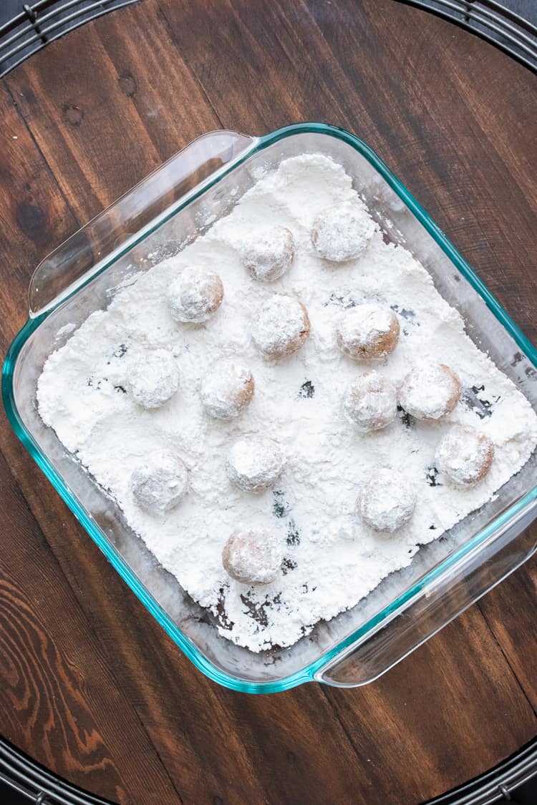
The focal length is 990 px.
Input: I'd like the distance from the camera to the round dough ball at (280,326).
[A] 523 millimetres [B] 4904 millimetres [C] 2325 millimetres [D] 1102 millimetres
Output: [A] 523 millimetres
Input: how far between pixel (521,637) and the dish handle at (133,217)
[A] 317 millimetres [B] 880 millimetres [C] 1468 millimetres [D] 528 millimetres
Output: [A] 317 millimetres
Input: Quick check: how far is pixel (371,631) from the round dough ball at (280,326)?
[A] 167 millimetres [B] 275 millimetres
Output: [A] 167 millimetres
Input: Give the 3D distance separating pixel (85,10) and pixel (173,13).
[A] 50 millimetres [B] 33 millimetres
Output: [A] 50 millimetres
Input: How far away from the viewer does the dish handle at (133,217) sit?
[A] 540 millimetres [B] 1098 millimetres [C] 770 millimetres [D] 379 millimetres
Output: [A] 540 millimetres
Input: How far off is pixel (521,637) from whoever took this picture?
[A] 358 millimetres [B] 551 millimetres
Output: [B] 551 millimetres
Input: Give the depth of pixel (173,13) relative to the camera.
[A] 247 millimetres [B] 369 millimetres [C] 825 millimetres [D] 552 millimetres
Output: [D] 552 millimetres
